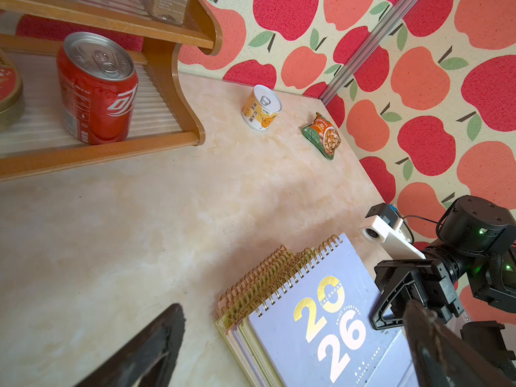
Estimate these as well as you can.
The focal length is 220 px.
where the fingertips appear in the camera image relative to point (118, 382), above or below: above
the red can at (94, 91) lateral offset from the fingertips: 19.3 cm to the left
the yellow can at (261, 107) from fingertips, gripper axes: 6.2 cm to the left / 2.4 cm up / 42.7 cm forward
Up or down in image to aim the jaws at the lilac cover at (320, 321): down
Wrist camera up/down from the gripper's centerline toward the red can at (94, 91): up
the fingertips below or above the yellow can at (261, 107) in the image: below
